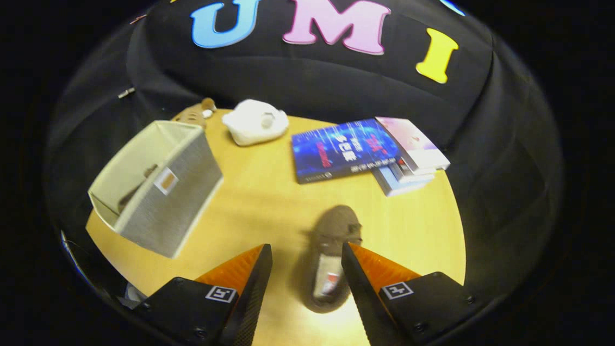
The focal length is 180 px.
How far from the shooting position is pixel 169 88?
621 mm

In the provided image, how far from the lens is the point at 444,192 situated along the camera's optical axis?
0.43 m

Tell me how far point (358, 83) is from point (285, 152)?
1.317 ft

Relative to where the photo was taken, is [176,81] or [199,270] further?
[176,81]

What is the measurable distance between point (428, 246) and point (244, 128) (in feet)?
1.90

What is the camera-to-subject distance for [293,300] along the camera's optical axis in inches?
9.36

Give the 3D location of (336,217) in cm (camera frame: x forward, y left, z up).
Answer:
(30.6, -5.2, -9.2)

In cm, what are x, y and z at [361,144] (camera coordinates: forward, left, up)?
(43.4, -13.8, 8.4)

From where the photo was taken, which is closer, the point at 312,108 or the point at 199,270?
the point at 199,270

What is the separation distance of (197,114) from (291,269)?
2.177ft

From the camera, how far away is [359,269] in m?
0.10

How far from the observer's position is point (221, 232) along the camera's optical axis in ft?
1.08

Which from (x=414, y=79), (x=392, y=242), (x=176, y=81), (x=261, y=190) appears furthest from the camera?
(x=176, y=81)

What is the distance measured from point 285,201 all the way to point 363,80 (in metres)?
0.55

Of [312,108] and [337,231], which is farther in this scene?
[312,108]

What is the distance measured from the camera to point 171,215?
0.25 m

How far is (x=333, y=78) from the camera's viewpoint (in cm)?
56.0

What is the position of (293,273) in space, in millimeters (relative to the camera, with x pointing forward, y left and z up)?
(279, 26, -211)

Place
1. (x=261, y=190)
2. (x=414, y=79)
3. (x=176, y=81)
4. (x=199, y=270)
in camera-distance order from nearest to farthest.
(x=199, y=270)
(x=261, y=190)
(x=414, y=79)
(x=176, y=81)

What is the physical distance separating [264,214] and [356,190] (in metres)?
0.23

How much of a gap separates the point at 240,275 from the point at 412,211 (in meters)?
0.43

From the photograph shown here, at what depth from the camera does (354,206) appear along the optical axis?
1.291ft

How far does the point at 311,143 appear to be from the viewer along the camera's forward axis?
0.47m
